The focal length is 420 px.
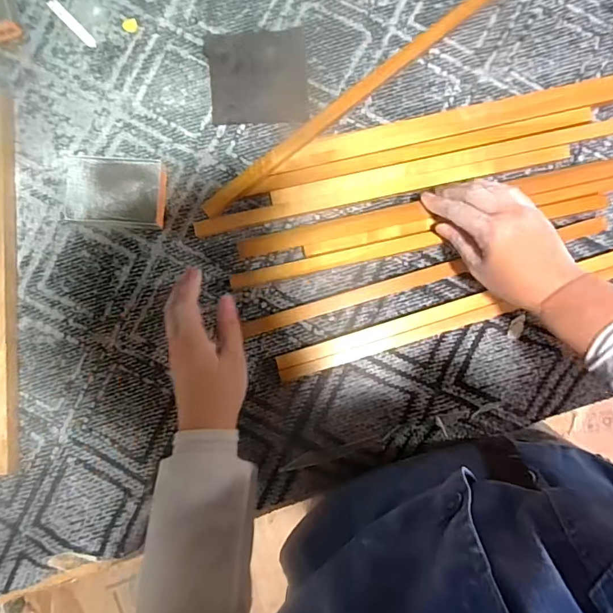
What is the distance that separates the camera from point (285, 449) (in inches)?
17.70

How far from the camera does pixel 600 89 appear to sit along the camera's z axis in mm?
476

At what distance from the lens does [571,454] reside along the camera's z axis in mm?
403

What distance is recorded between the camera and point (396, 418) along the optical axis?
0.447 m

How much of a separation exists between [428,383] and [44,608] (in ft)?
4.808

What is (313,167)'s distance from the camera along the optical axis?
18.34 inches

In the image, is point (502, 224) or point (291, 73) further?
point (291, 73)

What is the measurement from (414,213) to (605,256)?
0.219 m

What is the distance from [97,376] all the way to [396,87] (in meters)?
0.463

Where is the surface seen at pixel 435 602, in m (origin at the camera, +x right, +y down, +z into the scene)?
(0.063, 0.146, 0.210)

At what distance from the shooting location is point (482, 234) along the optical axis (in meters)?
0.391

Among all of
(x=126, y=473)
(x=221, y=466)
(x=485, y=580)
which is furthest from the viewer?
(x=126, y=473)

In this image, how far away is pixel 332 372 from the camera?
466 millimetres

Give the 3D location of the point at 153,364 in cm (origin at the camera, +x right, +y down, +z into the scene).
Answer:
(-17.1, 6.4, 46.2)

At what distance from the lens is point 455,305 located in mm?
475

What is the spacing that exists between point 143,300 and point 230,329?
0.441ft

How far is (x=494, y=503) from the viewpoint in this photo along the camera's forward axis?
10.66 inches

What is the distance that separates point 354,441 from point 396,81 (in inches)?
15.64

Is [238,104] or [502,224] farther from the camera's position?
[238,104]

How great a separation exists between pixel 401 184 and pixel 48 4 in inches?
17.66

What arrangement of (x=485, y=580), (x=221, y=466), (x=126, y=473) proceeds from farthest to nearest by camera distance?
1. (x=126, y=473)
2. (x=221, y=466)
3. (x=485, y=580)

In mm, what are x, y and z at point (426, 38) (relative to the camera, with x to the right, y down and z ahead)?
(133, -299, 481)

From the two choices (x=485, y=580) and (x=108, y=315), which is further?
(x=108, y=315)
